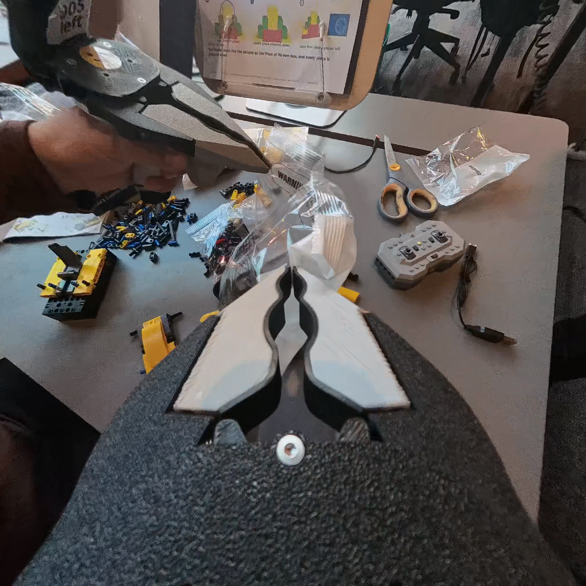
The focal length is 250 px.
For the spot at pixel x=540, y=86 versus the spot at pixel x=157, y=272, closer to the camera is the spot at pixel x=157, y=272.
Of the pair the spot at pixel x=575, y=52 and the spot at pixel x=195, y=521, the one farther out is the spot at pixel x=575, y=52.
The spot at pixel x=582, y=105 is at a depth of 1461 mm.
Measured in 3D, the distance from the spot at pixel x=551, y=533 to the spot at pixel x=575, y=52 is 2872 mm.
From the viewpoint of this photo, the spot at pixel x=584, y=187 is 1188 mm away.
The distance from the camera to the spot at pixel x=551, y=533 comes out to 678 mm.
